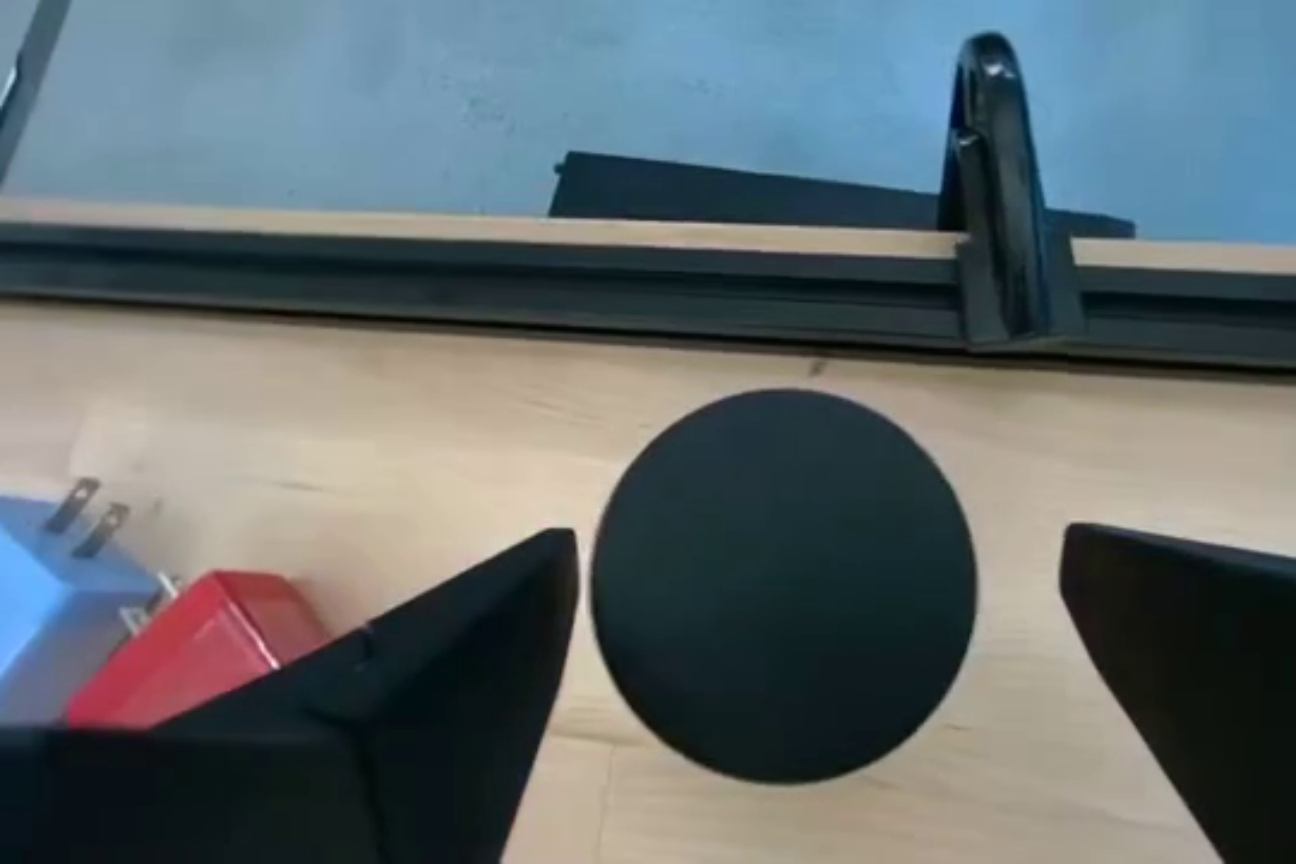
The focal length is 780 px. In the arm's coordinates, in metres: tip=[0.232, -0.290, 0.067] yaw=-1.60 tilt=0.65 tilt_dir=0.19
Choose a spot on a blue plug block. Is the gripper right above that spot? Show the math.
Blue plug block: at (70, 579)
Where the gripper would land: (830, 562)
Error right in the image ≈ -0.189 m
Error up in the image ≈ 0.003 m
Image right, in the arm's axes = (cos(yaw), sin(yaw)) = (cos(-1.60), sin(-1.60)) = (-0.029, -1.000)
Image up, in the arm's axes = (-sin(yaw), cos(yaw)) = (1.000, -0.029)
Move = error right × image right + error up × image up = -0.189 × (-0.029, -1.000) + 0.003 × (1.000, -0.029) = (0.008, 0.189) m
Goal = tip + move = (0.232, -0.290) + (0.008, 0.189) = (0.240, -0.101) m
Distance to move = √(0.008² + 0.189²) = 0.189 m
Lined up (within 0.02 m)? 0.189 ≥ 0.02, so no
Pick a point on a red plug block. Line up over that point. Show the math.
Red plug block: at (236, 627)
Where the gripper would land: (830, 562)
Error right in the image ≈ -0.141 m
Error up in the image ≈ -0.008 m
Image right, in the arm's axes = (cos(yaw), sin(yaw)) = (cos(-1.60), sin(-1.60)) = (-0.029, -1.000)
Image up, in the arm's axes = (-sin(yaw), cos(yaw)) = (1.000, -0.029)
Move = error right × image right + error up × image up = -0.141 × (-0.029, -1.000) + (-0.008) × (1.000, -0.029) = (-0.004, 0.141) m
Goal = tip + move = (0.232, -0.290) + (-0.004, 0.141) = (0.228, -0.149) m
Distance to move = √((-0.004)² + 0.141²) = 0.141 m
Lined up to begin with (within 0.02 m)? 0.141 ≥ 0.02, so no
